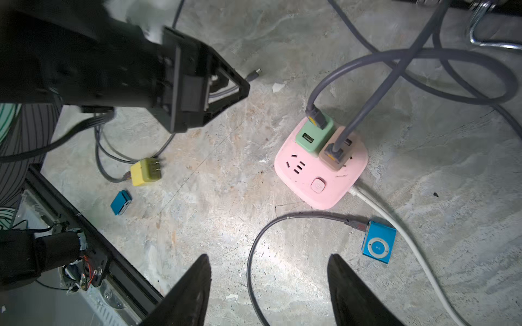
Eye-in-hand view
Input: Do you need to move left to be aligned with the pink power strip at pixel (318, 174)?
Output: no
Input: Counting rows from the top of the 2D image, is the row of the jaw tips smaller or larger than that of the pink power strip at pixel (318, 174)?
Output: larger
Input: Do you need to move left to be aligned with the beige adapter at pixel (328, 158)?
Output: no
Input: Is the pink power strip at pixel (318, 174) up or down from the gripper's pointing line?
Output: down
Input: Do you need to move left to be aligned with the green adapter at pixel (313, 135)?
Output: no
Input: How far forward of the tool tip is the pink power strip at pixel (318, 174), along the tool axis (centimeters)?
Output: about 13.7cm
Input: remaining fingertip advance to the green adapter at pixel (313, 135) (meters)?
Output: about 0.119m
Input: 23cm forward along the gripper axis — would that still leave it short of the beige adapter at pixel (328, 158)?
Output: no
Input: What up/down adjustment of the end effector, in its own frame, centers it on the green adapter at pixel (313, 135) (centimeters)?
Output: up: 2.5cm
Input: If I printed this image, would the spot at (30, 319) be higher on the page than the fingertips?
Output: no
